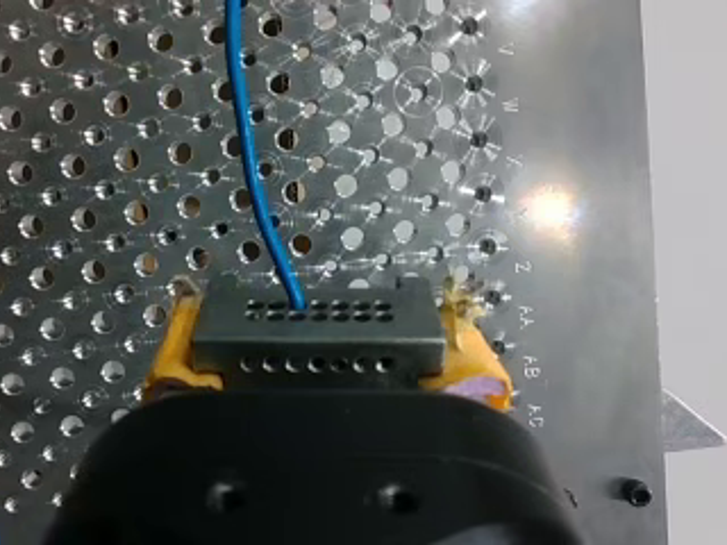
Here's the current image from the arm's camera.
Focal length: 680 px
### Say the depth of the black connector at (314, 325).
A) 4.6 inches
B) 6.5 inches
A)

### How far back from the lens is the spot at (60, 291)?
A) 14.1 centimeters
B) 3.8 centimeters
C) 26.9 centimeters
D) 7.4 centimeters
C)

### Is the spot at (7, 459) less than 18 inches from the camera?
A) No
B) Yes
B)

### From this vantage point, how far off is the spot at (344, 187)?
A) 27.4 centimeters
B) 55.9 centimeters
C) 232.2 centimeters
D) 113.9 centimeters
A)

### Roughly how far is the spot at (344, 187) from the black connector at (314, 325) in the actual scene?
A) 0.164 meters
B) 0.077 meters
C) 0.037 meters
A)

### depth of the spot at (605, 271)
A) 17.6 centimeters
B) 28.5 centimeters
B)

